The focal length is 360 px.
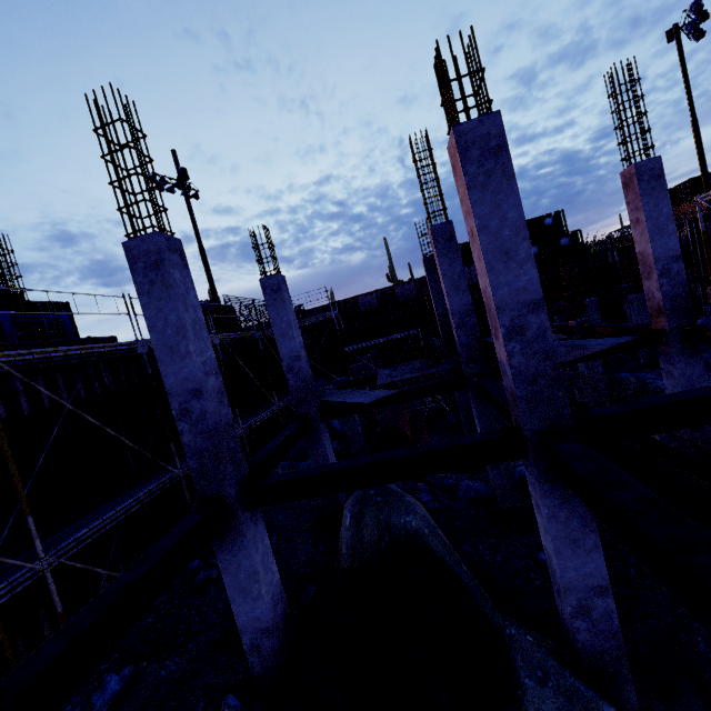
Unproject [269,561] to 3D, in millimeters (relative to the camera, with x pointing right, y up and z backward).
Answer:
(-1464, -3505, -6047)

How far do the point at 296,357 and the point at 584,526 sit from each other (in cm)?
771

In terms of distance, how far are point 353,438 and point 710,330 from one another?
38.8 feet

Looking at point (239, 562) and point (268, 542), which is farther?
point (268, 542)

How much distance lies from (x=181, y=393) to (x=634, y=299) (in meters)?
21.2

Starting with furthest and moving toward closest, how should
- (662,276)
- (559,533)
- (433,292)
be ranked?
(433,292) → (662,276) → (559,533)

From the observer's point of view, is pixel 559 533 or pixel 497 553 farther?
pixel 497 553

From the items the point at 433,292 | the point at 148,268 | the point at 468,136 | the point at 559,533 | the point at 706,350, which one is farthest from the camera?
the point at 706,350

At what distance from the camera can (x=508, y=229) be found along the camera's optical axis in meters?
4.57

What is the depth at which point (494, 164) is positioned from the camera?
4.52 metres

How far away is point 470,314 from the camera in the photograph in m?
9.54

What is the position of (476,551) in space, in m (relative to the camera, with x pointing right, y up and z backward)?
(3.06, -4.98, -9.02)

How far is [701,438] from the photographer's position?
9016 mm

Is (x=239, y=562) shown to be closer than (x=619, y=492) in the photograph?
No

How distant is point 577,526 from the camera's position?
15.8 ft

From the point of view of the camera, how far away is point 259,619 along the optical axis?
18.7ft

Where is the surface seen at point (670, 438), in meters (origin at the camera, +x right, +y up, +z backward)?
(9.23, -2.43, -10.42)

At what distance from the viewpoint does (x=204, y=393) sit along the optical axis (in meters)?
5.46

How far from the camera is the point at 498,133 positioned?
4477mm

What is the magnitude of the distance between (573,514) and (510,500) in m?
5.57

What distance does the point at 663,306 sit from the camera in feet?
29.0

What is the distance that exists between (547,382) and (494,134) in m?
3.24

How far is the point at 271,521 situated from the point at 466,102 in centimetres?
1217
